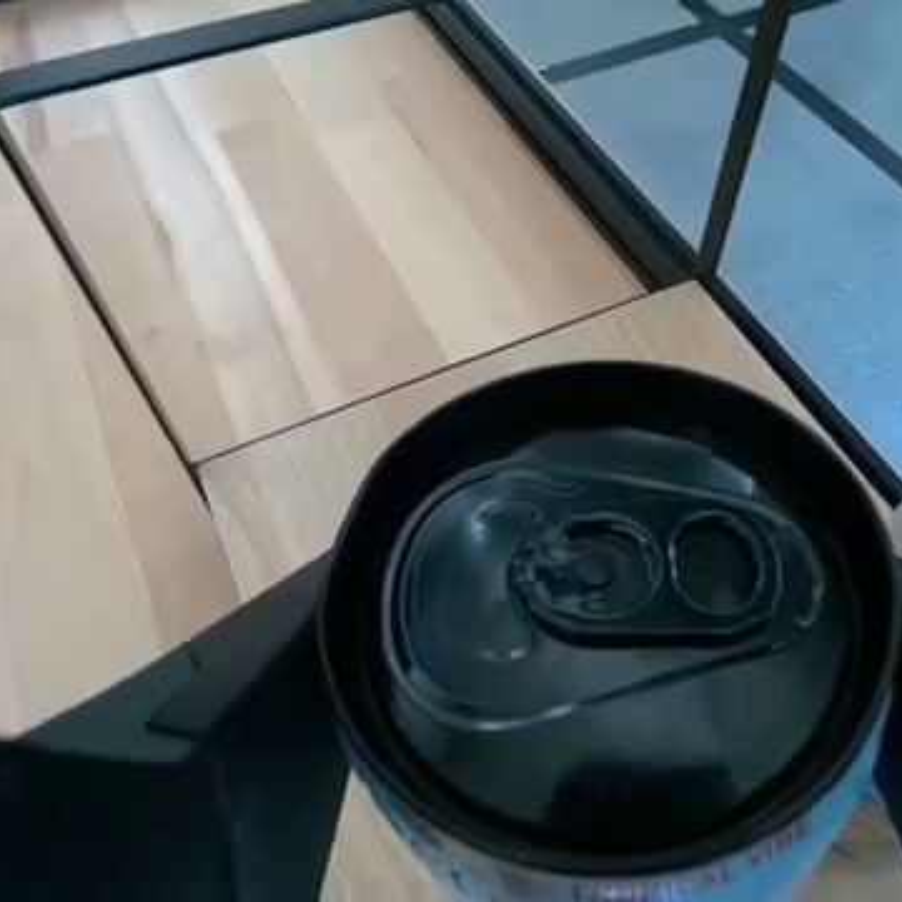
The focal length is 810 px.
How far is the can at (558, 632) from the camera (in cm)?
8.1
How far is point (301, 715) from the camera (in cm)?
7.8
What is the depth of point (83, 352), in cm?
35.1
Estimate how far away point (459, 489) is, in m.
0.097
